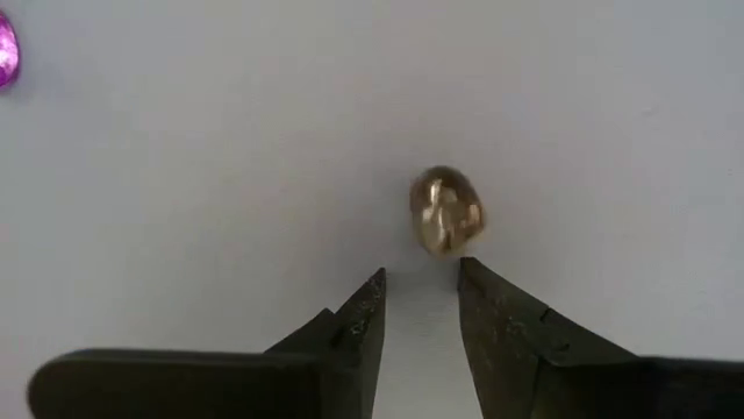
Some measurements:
Ignore everything else; how wide is the tiny round golden-brown skull trinket? (in inches) Format: JSON

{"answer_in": 0.7}

Please tell me the depth of the tiny round golden-brown skull trinket as seen from the camera. (in inches) Format: JSON

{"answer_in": 3.7}

